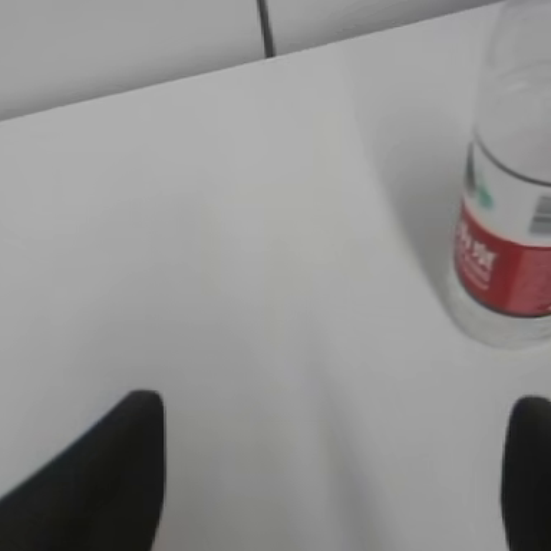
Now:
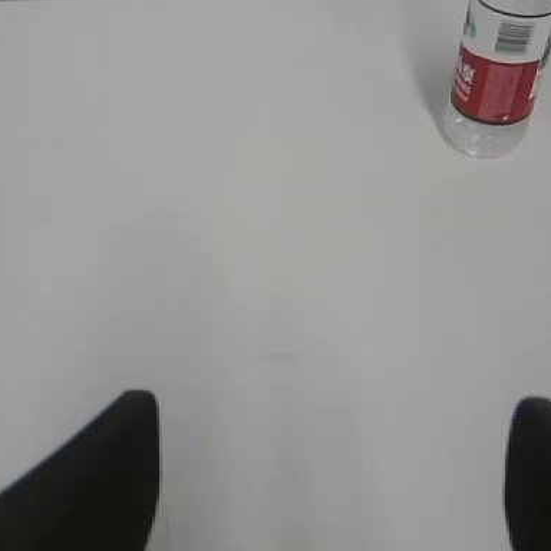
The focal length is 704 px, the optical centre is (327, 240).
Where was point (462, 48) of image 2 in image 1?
[468, 214]
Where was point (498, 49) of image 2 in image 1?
[536, 230]
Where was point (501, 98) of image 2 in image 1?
[544, 287]
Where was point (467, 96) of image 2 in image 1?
[485, 284]
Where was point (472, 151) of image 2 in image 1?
[497, 342]
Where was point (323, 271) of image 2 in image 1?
out of view
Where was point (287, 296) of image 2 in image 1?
out of view
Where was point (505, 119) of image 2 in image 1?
out of view
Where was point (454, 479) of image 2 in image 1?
out of view
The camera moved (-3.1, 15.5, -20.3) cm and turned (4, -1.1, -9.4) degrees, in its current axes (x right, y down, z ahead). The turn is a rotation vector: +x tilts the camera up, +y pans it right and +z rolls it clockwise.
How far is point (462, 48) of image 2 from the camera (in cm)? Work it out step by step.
Same point in image 1: (468, 214)
Lens distortion: small
Without the rotation = (468, 214) rotated by (-4, 1.1, 9.4) degrees = (481, 288)
Shift in y = 288 - 48 = 240 px
Pixels from centre = 288 - 240 = 48 px
Depth = (focal length * move down - pixels from centre * move ahead) / shift = (704 * 15.5 - 48 * (-20.3)) / 240 = (10912 - (-974.4)) / 240 = 11886.4 / 240 = 49.5 cm
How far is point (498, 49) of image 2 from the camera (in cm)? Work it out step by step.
Same point in image 1: (536, 230)
Lens distortion: small
Without the rotation = (536, 230) rotated by (-4, 1.1, 9.4) degrees = (546, 315)
Shift in y = 315 - 49 = 266 px
Pixels from centre = 315 - 240 = 75 px
Depth = (focal length * move down - pixels from centre * move ahead) / shift = (704 * 15.5 - 75 * (-20.3)) / 266 = (10912 - (-1522.5)) / 266 = 12434.5 / 266 = 46.7 cm
